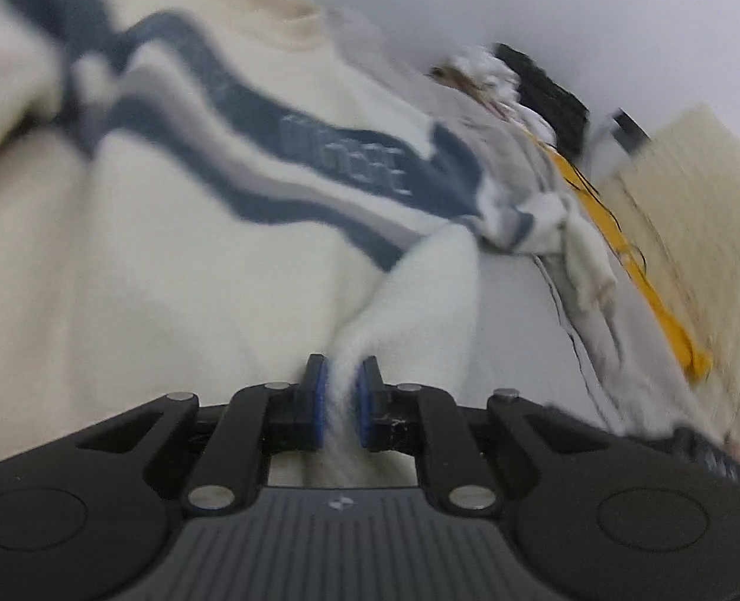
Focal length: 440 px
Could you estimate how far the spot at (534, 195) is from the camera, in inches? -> Seen from the camera, the spot at (534, 195) lies at a depth of 28.3 inches.
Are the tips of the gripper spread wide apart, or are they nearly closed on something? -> The tips are nearly closed, with part of the garment pinched between them.
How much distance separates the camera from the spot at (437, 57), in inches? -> From where the picture was taken, the spot at (437, 57) is about 49.2 inches away.
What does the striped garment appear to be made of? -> Soft knitted or fleecy fabric
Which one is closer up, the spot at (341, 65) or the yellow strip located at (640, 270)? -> Of the spot at (341, 65) and the yellow strip located at (640, 270), the shallower in depth is the spot at (341, 65).
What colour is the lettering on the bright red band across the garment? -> The band is dark blue, not red; its lettering is pale.
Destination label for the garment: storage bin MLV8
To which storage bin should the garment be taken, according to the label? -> Storage bin MLV8
